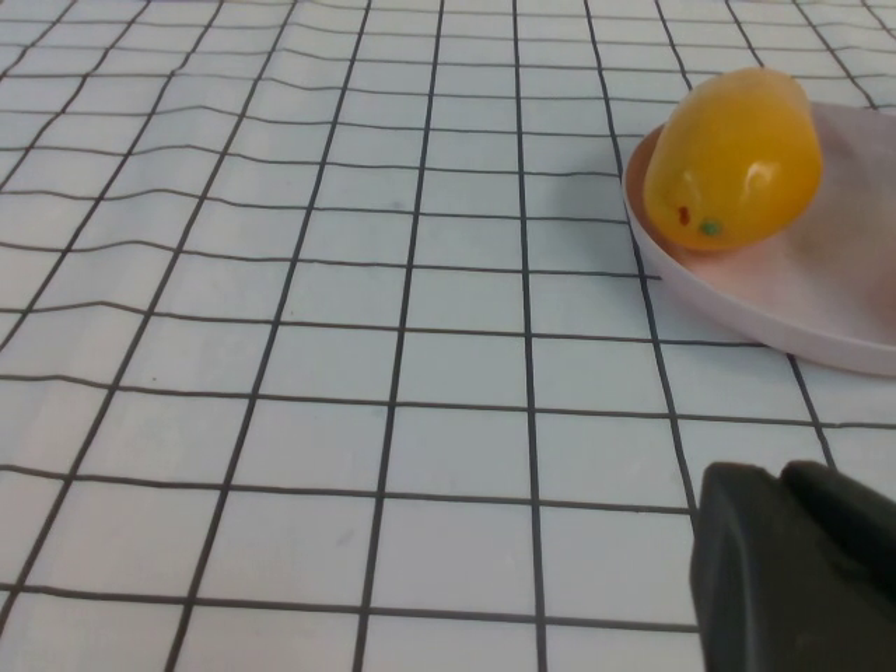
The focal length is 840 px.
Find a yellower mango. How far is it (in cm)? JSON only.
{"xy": [732, 160], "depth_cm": 30.3}
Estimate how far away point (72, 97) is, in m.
0.440
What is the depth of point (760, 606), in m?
0.074
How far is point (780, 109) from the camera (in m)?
0.311
